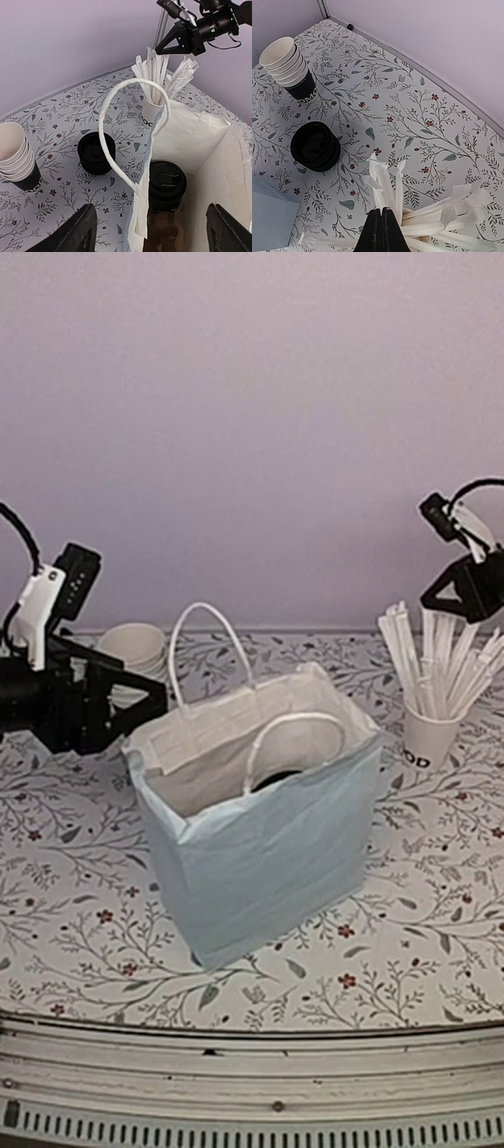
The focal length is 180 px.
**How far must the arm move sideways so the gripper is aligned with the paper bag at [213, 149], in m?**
0.111 m to the right

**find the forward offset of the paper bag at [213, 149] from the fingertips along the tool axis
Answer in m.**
~0.197 m

